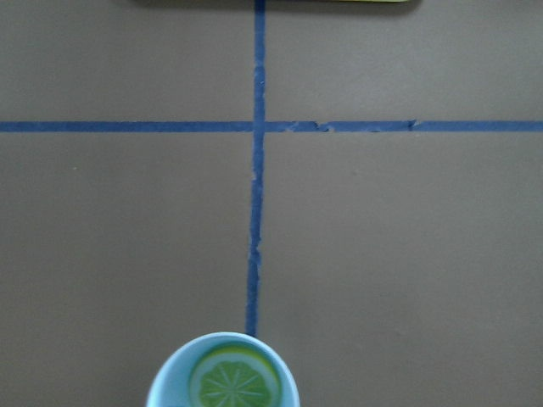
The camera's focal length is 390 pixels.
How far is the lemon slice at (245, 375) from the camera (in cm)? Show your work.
Actual span ≈ 5.9 cm
Edge pixels: (191, 375), (277, 375)
Span in pixels = 277 − 191 = 86 px
Distance = focal length × actual span / span in pixels = 390 × 5.9 / 86 = 26.8 cm
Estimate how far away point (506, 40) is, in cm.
35.1
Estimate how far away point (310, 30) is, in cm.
35.6
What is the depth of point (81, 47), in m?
0.354
